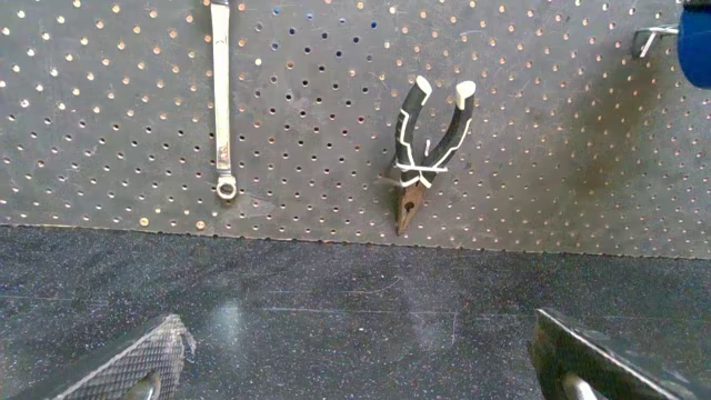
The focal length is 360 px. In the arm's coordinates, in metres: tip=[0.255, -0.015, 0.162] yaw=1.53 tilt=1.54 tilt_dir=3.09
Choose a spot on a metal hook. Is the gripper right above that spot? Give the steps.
Metal hook: at (663, 30)
Where the gripper would land: below the image
Offset right in the image ≈ 0.235 m
Offset up in the image ≈ 0.280 m
Image right, in the arm's axes = (cos(yaw), sin(yaw)) = (cos(1.53), sin(1.53)) = (0.041, 0.999)
Image up, in the arm's axes = (-sin(yaw), cos(yaw)) = (-0.999, 0.041)
Move = offset right × image right + offset up × image up = 0.235 × (0.041, 0.999) + 0.280 × (-0.999, 0.041) = (-0.270, 0.246) m
Goal = tip + move = (0.255, -0.015) + (-0.270, 0.246) = (-0.015, 0.231) m
Length of the move = √((-0.270)² + 0.246²) = 0.365 m
Lined up (within 0.02 m)? 0.365 ≥ 0.02, so no
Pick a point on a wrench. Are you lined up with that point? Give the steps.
Wrench: at (223, 101)
Where the gripper would land: below the image
Offset right in the image ≈ -0.117 m
Offset up in the image ≈ 0.225 m
Image right, in the arm's axes = (cos(yaw), sin(yaw)) = (cos(1.53), sin(1.53)) = (0.041, 0.999)
Image up, in the arm's axes = (-sin(yaw), cos(yaw)) = (-0.999, 0.041)
Move = offset right × image right + offset up × image up = -0.117 × (0.041, 0.999) + 0.225 × (-0.999, 0.041) = (-0.230, -0.108) m
Goal = tip + move = (0.255, -0.015) + (-0.230, -0.108) = (0.025, -0.123) m
Length of the move = √((-0.230)² + (-0.108)²) = 0.254 m
Lined up (within 0.02 m)? 0.254 ≥ 0.02, so no
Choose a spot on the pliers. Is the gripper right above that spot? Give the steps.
Pliers: at (409, 202)
Where the gripper would land: below the image
Offset right in the image ≈ 0.059 m
Offset up in the image ≈ 0.249 m
Image right, in the arm's axes = (cos(yaw), sin(yaw)) = (cos(1.53), sin(1.53)) = (0.041, 0.999)
Image up, in the arm's axes = (-sin(yaw), cos(yaw)) = (-0.999, 0.041)
Move = offset right × image right + offset up × image up = 0.059 × (0.041, 0.999) + 0.249 × (-0.999, 0.041) = (-0.246, 0.069) m
Goal = tip + move = (0.255, -0.015) + (-0.246, 0.069) = (0.009, 0.054) m
Length of the move = √((-0.246)² + 0.069²) = 0.255 m
Lined up (within 0.02 m)? 0.255 ≥ 0.02, so no
